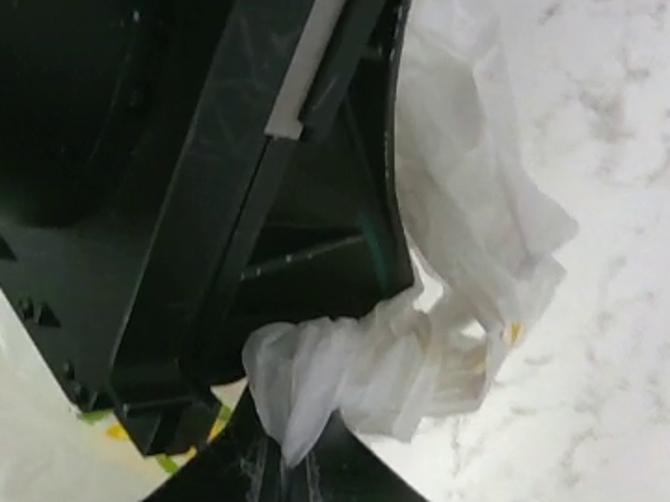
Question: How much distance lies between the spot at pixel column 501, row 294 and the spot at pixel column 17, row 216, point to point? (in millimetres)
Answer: 107 mm

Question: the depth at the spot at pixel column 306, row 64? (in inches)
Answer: 3.6 in

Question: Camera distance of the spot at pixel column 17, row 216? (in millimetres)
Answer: 97 mm

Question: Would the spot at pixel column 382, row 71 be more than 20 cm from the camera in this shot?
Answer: nope

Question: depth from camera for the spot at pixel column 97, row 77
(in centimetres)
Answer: 8.3 cm

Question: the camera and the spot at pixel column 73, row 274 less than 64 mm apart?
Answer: nope

